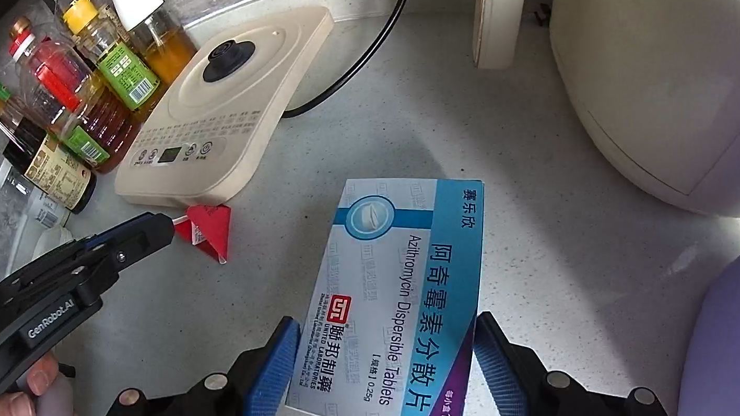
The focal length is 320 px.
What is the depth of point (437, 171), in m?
0.178
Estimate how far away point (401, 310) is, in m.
0.107
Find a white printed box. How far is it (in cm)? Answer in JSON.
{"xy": [383, 358], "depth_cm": 10.1}
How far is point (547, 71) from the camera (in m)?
0.198
